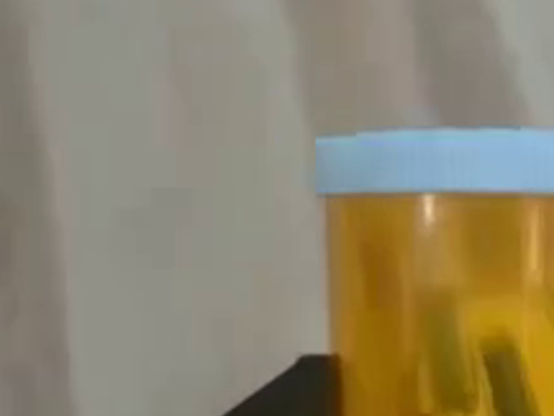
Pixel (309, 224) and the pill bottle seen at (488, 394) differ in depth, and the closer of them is the pill bottle seen at (488, 394).
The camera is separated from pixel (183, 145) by 288 mm.
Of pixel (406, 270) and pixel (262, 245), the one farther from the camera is pixel (262, 245).
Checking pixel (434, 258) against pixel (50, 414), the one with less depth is pixel (434, 258).
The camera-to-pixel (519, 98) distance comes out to 287 mm.
